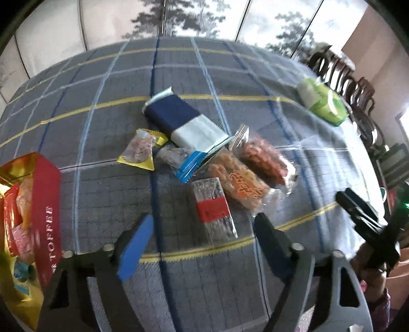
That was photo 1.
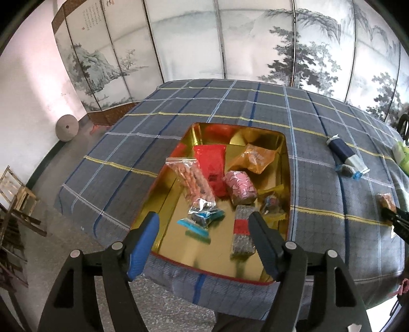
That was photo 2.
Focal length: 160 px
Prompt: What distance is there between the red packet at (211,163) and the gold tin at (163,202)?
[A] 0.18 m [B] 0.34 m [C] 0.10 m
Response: [C] 0.10 m

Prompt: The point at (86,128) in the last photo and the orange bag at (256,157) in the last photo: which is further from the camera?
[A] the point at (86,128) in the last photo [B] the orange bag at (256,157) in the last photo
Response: [A] the point at (86,128) in the last photo

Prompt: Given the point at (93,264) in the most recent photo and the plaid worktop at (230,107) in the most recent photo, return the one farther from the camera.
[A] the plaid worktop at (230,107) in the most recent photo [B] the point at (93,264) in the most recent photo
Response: [A] the plaid worktop at (230,107) in the most recent photo

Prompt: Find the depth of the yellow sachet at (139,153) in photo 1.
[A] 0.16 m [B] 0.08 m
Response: [A] 0.16 m

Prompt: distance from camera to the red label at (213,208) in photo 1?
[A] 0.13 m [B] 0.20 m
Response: [A] 0.13 m

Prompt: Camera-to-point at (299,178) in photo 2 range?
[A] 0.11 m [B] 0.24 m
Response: [B] 0.24 m

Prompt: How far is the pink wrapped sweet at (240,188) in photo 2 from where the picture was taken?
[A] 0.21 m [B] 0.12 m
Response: [A] 0.21 m

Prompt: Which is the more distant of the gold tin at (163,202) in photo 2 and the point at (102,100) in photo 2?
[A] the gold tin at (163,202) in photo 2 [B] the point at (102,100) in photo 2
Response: [B] the point at (102,100) in photo 2

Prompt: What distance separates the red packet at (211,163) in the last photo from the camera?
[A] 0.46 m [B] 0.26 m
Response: [B] 0.26 m

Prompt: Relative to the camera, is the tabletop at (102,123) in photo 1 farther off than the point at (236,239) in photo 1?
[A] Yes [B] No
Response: [A] Yes

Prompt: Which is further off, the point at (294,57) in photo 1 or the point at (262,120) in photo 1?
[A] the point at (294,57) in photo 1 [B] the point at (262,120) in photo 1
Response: [A] the point at (294,57) in photo 1

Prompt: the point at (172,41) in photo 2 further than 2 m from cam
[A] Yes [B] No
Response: [B] No

